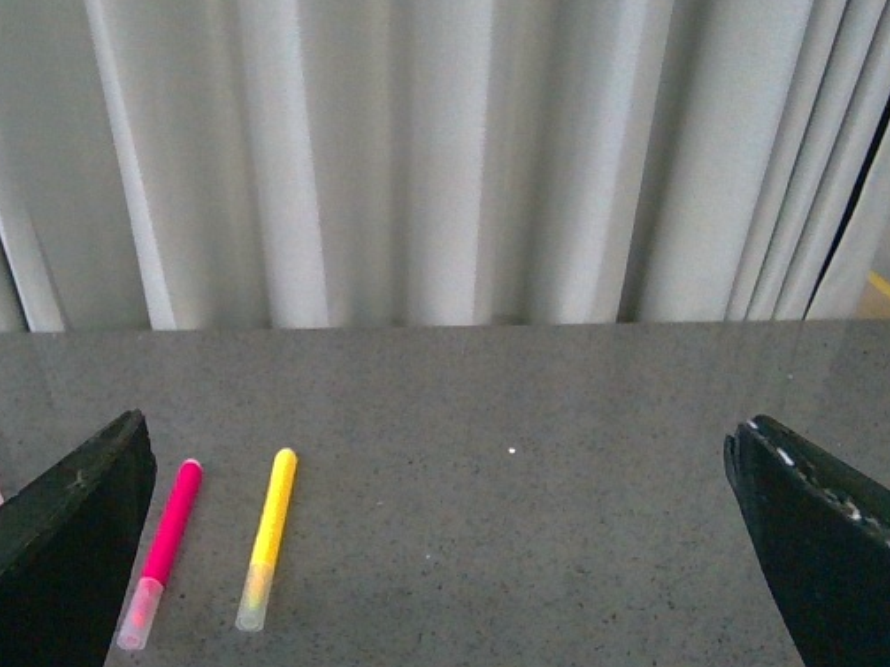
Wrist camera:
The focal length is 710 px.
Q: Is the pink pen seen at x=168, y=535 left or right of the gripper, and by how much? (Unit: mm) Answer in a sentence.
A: I need to move sideways to line up with the pink pen seen at x=168, y=535, and the move is 136 millimeters left.
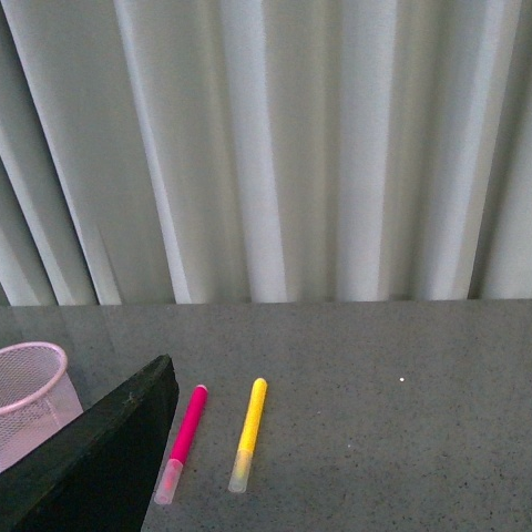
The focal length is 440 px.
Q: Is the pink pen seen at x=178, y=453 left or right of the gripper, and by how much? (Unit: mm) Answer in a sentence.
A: I need to move sideways to line up with the pink pen seen at x=178, y=453, and the move is 137 millimeters left.
